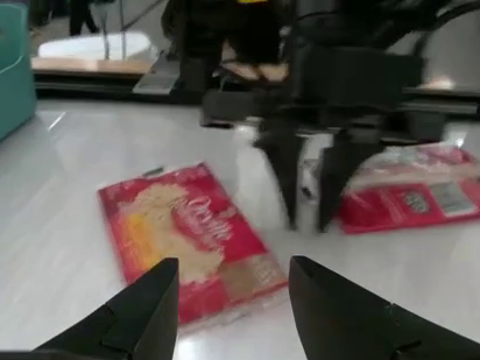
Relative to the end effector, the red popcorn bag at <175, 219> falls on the left.
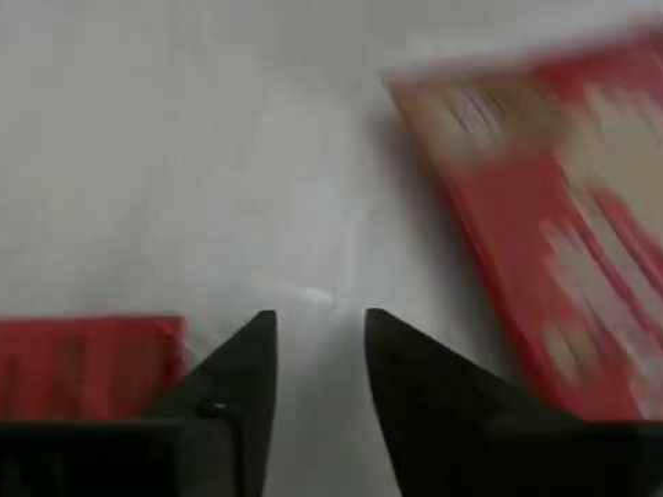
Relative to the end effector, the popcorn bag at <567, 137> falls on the right.
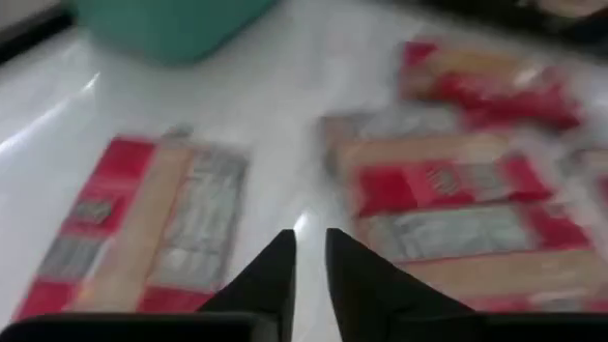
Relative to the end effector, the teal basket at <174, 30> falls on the left.
